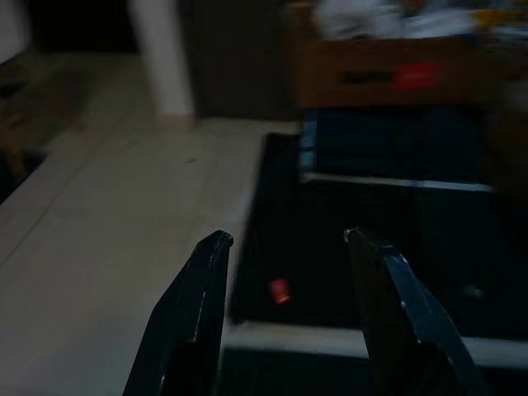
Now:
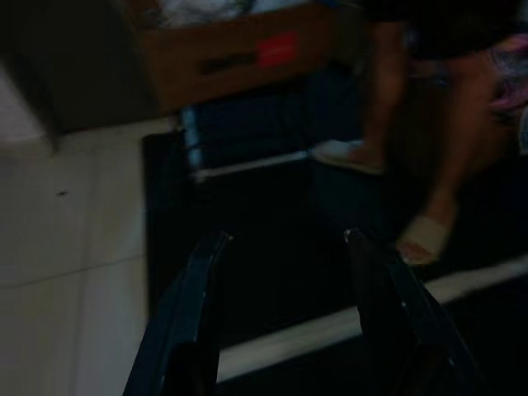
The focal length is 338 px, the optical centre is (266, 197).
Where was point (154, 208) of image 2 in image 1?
[261, 193]
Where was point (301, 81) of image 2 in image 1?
[430, 109]
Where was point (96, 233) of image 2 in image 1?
[208, 200]
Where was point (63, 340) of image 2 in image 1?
[164, 273]
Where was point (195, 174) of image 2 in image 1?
[303, 174]
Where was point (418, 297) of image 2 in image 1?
on the gripper
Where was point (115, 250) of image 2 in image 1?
[221, 217]
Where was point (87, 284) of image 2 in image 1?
[192, 237]
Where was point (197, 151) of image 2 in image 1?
[310, 154]
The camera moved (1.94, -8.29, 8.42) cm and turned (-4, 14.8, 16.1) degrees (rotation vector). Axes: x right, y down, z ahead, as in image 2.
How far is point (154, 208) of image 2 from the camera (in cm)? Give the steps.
In image 1: (261, 193)
Lens distortion: small
Corrected for the turn = (261, 193) rotated by (4, -14.8, -16.1) degrees = (168, 183)
Parallax in y = 183 - 208 = -25 px
Pixels from centre = 183 - 197 = -14 px
Depth = (focal length * move down - pixels from centre * move ahead) / parallax = (338 * (-8.29) - (-14) * 8.42) / (-25) = (-2802.02 - (-117.88)) / (-25) = -2684.14 / (-25) = 107.4 cm
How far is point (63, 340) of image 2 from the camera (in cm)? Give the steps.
In image 1: (164, 273)
Lens distortion: small
Corrected for the turn = (164, 273) rotated by (4, -14.8, -16.1) degrees = (88, 296)
Parallax in y = 296 - 340 = -44 px
Pixels from centre = 296 - 197 = 99 px
Depth = (focal length * move down - pixels from centre * move ahead) / parallax = (338 * (-8.29) - 99 * 8.42) / (-44) = (-2802.02 - 833.58) / (-44) = -3635.6 / (-44) = 82.6 cm
